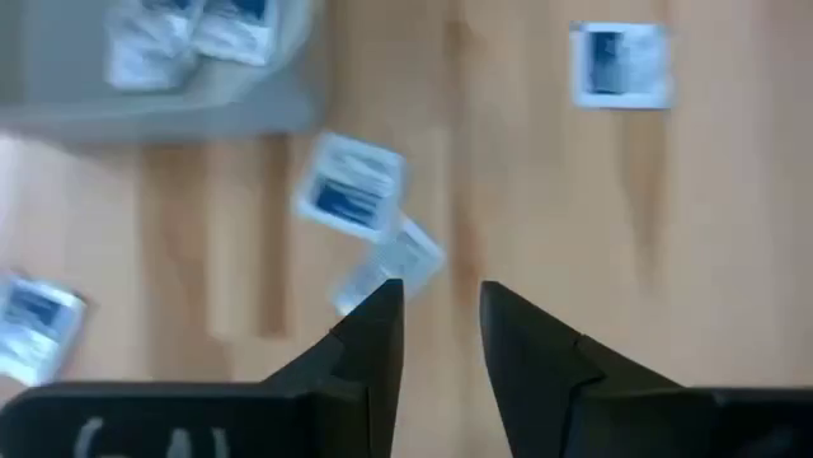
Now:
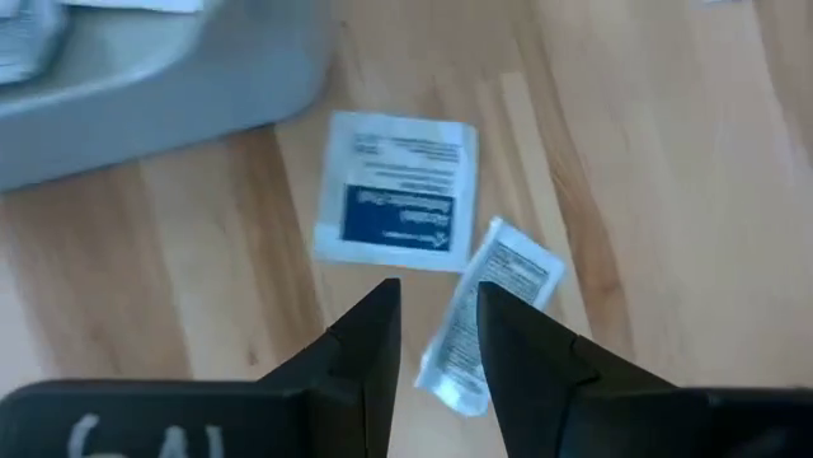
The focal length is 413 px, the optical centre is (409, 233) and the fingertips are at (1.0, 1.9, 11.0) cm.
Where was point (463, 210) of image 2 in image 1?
[387, 206]
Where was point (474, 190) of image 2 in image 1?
[397, 196]
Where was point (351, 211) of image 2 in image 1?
[322, 193]
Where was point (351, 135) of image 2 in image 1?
[331, 148]
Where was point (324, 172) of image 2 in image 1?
[312, 167]
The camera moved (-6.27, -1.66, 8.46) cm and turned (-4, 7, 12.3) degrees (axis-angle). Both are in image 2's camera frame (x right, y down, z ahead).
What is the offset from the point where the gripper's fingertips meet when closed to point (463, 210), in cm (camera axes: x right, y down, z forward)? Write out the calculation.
Match in image 1: (387, 206)
Lens distortion: small
With the camera's turn undone = (387, 206) rotated by (4, -7, -12.3) degrees = (327, 187)
Parallax in x = 327 − 463 = -136 px
Pixels from centre = 327 − 409 = -82 px
Depth = (focal length × move right − pixels from centre × move ahead) ÷ parallax = (413 × (-6.27) − (-82) × 8.46) ÷ (-136) = (-2589.51 − (-693.72)) ÷ (-136) = -1895.79 ÷ (-136) = 13.9 cm
Right of the camera = (x − centre x) × depth ÷ focal length = (463 − 409) × 13.9 ÷ 413 = 1.8 cm
Down from the camera = (y − centre y) × depth ÷ focal length = (210 − 233) × 13.9 ÷ 413 = -0.8 cm
Offset = (right, down, depth) − fingertips = (1.8, -0.8, 13.9) − (1.0, 1.9, 11.0) = (0.8, -2.7, 2.9) cm
Between the fingers? no
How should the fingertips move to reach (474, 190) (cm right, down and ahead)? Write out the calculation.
Match in image 1: (397, 196)
Lens distortion: small
With the camera's turn undone = (397, 196) rotated by (4, -7, -12.3) degrees = (335, 175)
Parallax in x = 335 − 474 = -139 px
Pixels from centre = 335 − 409 = -74 px
Depth = (focal length × move right − pixels from centre × move ahead) ÷ parallax = (413 × (-6.27) − (-74) × 8.46) ÷ (-139) = (-2589.51 − (-626.04)) ÷ (-139) = -1963.47 ÷ (-139) = 14.1 cm
Right of the camera = (x − centre x) × depth ÷ focal length = (474 − 409) × 14.1 ÷ 413 = 2.2 cm
Down from the camera = (y − centre y) × depth ÷ focal length = (190 − 233) × 14.1 ÷ 413 = -1.5 cm
Offset = (right, down, depth) − fingertips = (2.2, -1.5, 14.1) − (1.0, 1.9, 11.0) = (1.2, -3.4, 3.1) cm
Between the fingers? no
